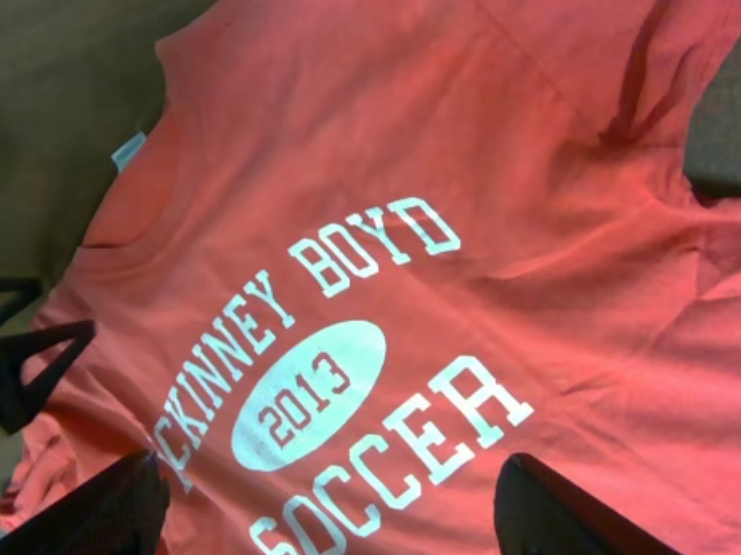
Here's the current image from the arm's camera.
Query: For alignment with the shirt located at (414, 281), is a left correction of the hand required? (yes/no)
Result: No.
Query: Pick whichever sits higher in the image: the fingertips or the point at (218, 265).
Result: The point at (218, 265).
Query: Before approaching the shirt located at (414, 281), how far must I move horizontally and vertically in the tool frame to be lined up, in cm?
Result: Right by 4.9 cm; down by 5.3 cm.
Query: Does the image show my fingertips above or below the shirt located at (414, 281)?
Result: Below.
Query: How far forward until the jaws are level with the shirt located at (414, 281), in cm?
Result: 20.8 cm.
